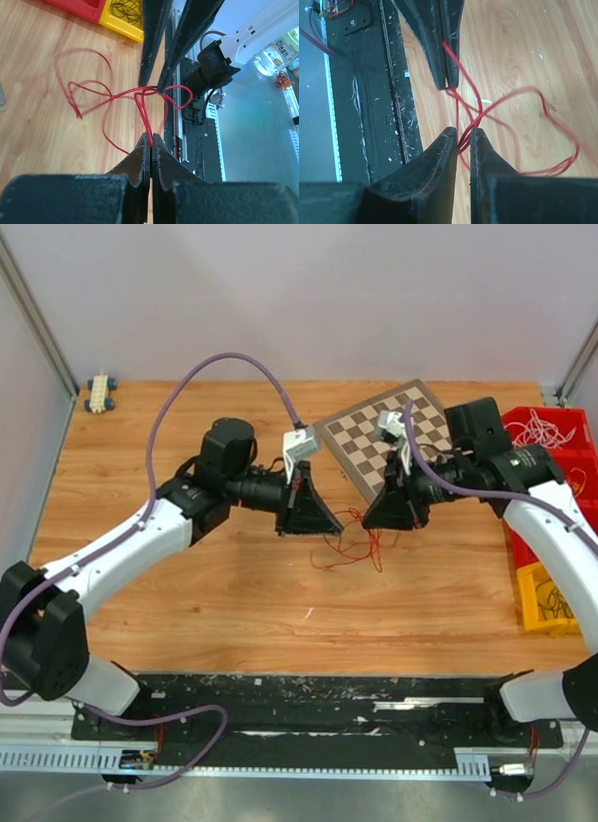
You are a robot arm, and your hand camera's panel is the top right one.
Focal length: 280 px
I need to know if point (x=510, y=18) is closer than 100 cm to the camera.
yes
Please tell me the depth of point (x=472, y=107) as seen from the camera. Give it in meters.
approximately 0.414 m
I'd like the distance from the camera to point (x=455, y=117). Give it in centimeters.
approximately 42.7 cm
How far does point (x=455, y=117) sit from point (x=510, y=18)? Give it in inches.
approximately 6.9 in
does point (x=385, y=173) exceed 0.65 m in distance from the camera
no
